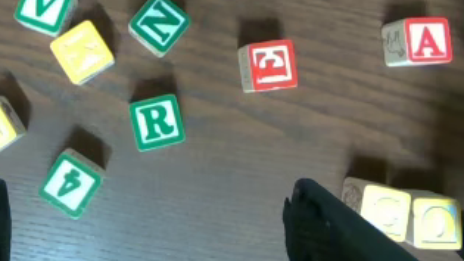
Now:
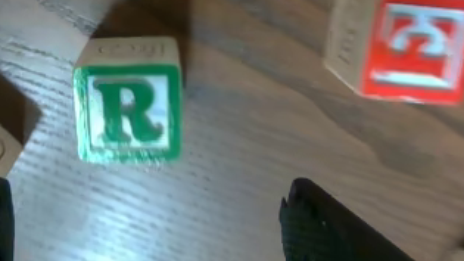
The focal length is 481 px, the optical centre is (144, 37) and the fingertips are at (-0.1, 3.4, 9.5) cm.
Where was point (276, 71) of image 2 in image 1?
[222, 101]
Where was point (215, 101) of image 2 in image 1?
[198, 123]
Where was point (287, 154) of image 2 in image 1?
[242, 143]
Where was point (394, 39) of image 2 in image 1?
[260, 63]
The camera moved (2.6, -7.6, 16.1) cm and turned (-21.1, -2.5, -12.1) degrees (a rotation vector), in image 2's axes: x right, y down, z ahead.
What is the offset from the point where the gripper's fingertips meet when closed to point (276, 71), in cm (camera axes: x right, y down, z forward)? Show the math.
Same point in image 1: (222, 101)
Lens distortion: small
Without the rotation = (222, 101) rotated by (21.1, 2.5, 12.1) degrees = (249, -60)
Disparity in y = -60 - 71 = -131 px
Pixels from centre = -60 - 37 = -97 px
Depth = (focal length × move down - pixels from centre × move ahead) / disparity = (481 × (-7.6) - (-97) × 16.1) / (-131) = (-3655.6 - (-1561.7)) / (-131) = -2093.9 / (-131) = 16.0 cm
Right of the camera = (x - centre x) × depth / focal length = (276 - 144) × 16.0 / 481 = 4.4 cm
Down from the camera = (y - centre y) × depth / focal length = (71 - 37) × 16.0 / 481 = 1.1 cm
From the fingertips = (right, down, depth) - fingertips = (4.4, 1.1, 16.0) - (-0.1, 3.4, 9.5) = (4.5, -2.3, 6.5) cm
Is that point where the fingertips would close? no
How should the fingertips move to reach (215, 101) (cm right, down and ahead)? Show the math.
Same point in image 1: (198, 123)
Lens distortion: small
Without the rotation = (198, 123) rotated by (21.1, 2.5, 12.1) degrees = (219, -43)
Disparity in y = -43 - 101 = -144 px
Pixels from centre = -43 - 37 = -80 px
Depth = (focal length × move down - pixels from centre × move ahead) / disparity = (481 × (-7.6) - (-80) × 16.1) / (-144) = (-3655.6 - (-1288)) / (-144) = -2367.6 / (-144) = 16.4 cm
Right of the camera = (x - centre x) × depth / focal length = (215 - 144) × 16.4 / 481 = 2.4 cm
Down from the camera = (y - centre y) × depth / focal length = (101 - 37) × 16.4 / 481 = 2.2 cm
From the fingertips = (right, down, depth) - fingertips = (2.4, 2.2, 16.4) - (-0.1, 3.4, 9.5) = (2.5, -1.2, 6.9) cm
Is that point where the fingertips would close? no
